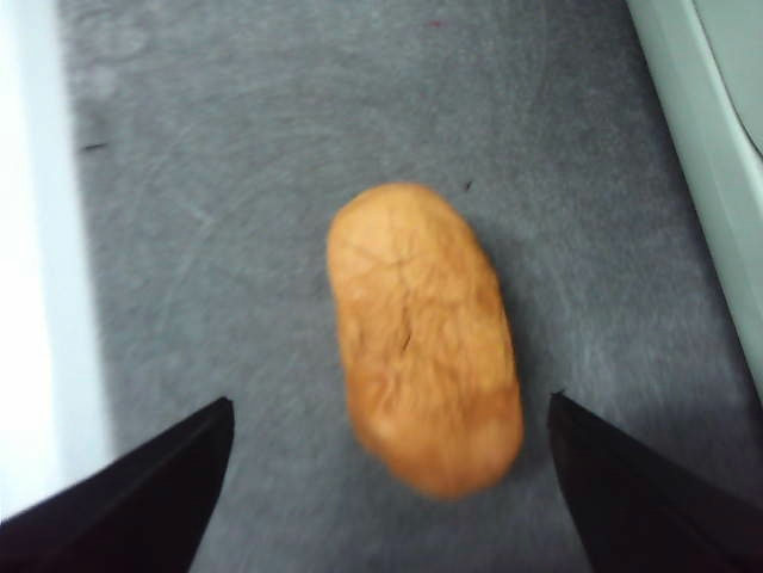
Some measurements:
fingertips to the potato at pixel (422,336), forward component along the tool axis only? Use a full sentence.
Along the tool axis, the potato at pixel (422,336) sits beyond the tool tip by 0.027 meters.
